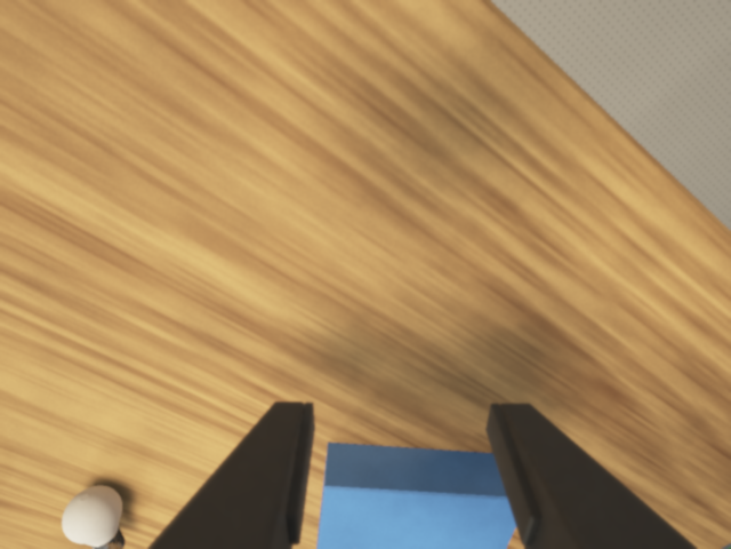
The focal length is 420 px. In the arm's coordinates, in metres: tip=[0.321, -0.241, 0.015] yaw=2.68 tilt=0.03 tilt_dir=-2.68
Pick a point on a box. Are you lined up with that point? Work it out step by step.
Box: at (411, 499)
Going straight down, the gripper lands at: (387, 310)
Offset right in the picture ≈ 0.010 m
Offset up in the picture ≈ -0.074 m
Picture right, in the arm's axes = (cos(yaw), sin(yaw)) = (cos(2.68), sin(2.68)) = (-0.895, 0.445)
Picture up, in the arm's axes = (-sin(yaw), cos(yaw)) = (-0.445, -0.895)
Move = offset right × picture right + offset up × picture up = 0.010 × (-0.895, 0.445) + (-0.074) × (-0.445, -0.895) = (0.024, 0.071) m
Goal = tip + move = (0.321, -0.241) + (0.024, 0.071) = (0.345, -0.170) m
Distance to move = √(0.024² + 0.071²) = 0.075 m
Lined up (within 0.02 m)? 0.075 ≥ 0.02, so no
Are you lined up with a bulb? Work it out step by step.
Bulb: at (95, 518)
Going straight down, the gripper lands at: (387, 310)
Offset right in the picture ≈ -0.122 m
Offset up in the picture ≈ -0.091 m
Picture right, in the arm's axes = (cos(yaw), sin(yaw)) = (cos(2.68), sin(2.68)) = (-0.895, 0.445)
Picture up, in the arm's axes = (-sin(yaw), cos(yaw)) = (-0.445, -0.895)
Move = offset right × picture right + offset up × picture up = -0.122 × (-0.895, 0.445) + (-0.091) × (-0.445, -0.895) = (0.150, 0.027) m
Goal = tip + move = (0.321, -0.241) + (0.150, 0.027) = (0.471, -0.214) m
Distance to move = √(0.150² + 0.027²) = 0.152 m
Lined up (within 0.02 m)? 0.152 ≥ 0.02, so no
